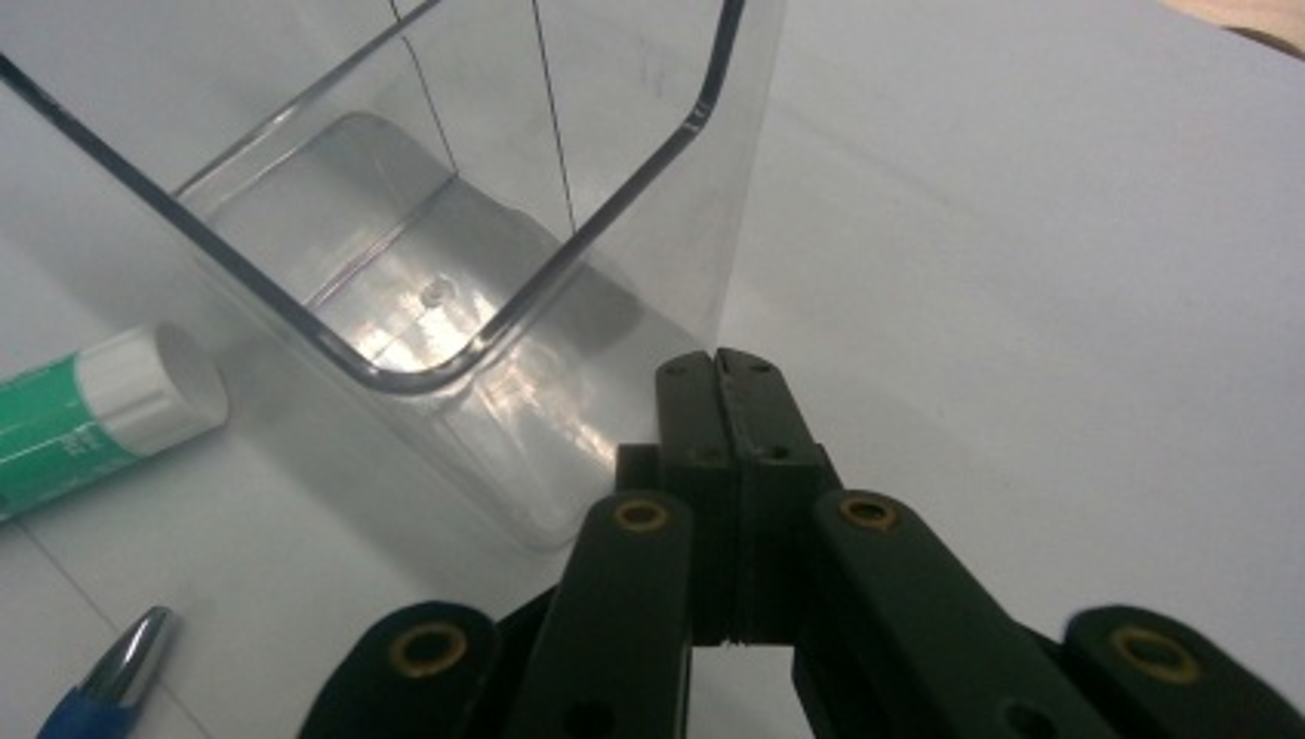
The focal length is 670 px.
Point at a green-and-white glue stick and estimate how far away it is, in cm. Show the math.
Pixel: (127, 395)
Edges: (72, 356), (118, 467)
Size in the image = sqrt((118 - 72)**2 + (467 - 356)**2) = 120 px
Real size ~ 2.3 cm
Distance from the camera = focal length * real size / size in the image = 670 * 2.3 / 120 = 12.8 cm
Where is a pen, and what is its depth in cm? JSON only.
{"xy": [112, 709], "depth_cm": 11.9}
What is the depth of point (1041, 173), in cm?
17.7
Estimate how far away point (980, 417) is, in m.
0.15
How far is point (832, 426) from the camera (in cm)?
14.8
